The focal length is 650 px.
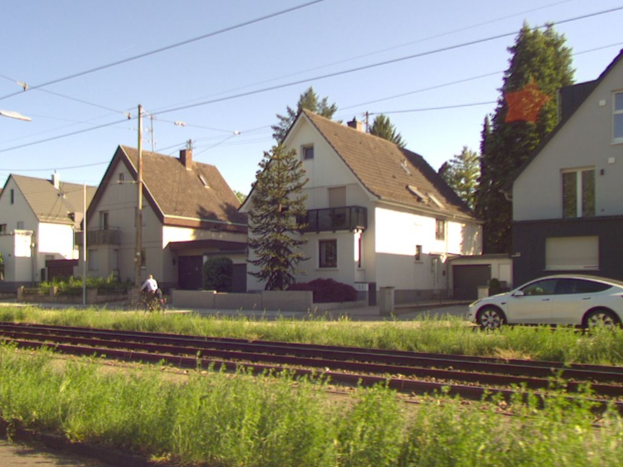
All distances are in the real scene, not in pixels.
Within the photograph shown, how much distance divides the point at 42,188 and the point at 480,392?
51.4m

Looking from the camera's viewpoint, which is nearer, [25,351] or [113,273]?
[25,351]

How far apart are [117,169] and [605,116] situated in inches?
1154

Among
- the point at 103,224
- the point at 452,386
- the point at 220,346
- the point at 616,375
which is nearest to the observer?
the point at 452,386

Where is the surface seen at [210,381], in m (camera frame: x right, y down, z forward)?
(-1.69, 2.40, 10.66)

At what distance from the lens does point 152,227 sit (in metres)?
41.9

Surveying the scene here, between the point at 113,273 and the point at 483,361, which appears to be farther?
the point at 113,273

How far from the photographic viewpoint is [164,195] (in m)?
44.0

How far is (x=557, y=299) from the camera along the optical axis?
19721mm

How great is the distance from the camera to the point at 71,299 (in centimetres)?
3747

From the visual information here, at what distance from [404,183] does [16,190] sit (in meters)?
31.5

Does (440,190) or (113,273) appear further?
(440,190)

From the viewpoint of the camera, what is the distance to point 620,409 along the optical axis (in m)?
8.78

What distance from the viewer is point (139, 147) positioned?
35.4 m

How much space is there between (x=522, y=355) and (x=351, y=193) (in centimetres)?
2204

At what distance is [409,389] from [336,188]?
82.0 feet

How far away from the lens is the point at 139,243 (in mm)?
34909

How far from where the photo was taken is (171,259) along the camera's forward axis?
42076 mm

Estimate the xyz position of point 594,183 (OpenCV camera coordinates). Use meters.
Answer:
(11.10, -1.88, 28.41)

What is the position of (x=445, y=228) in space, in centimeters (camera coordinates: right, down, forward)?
(789, -24, 4141)

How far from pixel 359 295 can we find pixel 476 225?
15026 mm

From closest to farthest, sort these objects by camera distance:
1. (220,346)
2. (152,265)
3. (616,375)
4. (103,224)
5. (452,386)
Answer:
(452,386) → (616,375) → (220,346) → (152,265) → (103,224)

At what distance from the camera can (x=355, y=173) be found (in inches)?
1380
